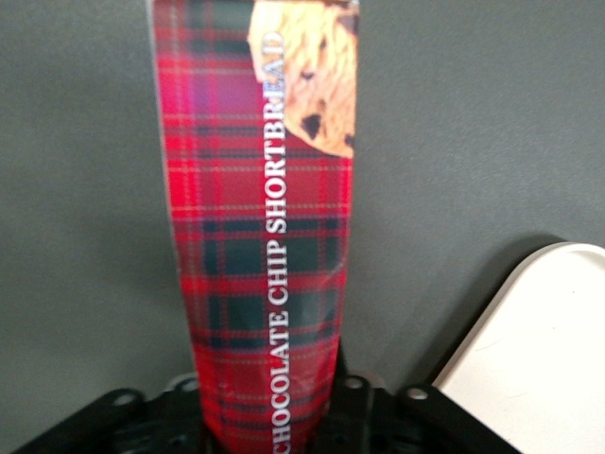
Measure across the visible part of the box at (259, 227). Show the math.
Physical size ≈ 3.6 cm
Edge pixels: (172, 227), (349, 227)
Size in the image = 349 - 172 = 177 px
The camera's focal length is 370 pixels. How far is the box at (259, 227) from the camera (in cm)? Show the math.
Distance = focal length × physical size / size in the image = 370 × 3.6 / 177 = 7.5 cm
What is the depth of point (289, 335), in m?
0.08
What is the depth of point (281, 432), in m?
0.09
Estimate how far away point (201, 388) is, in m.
0.09
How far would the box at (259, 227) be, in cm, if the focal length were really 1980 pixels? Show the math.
Distance = focal length × physical size / size in the image = 1980 × 3.6 / 177 = 40.3 cm
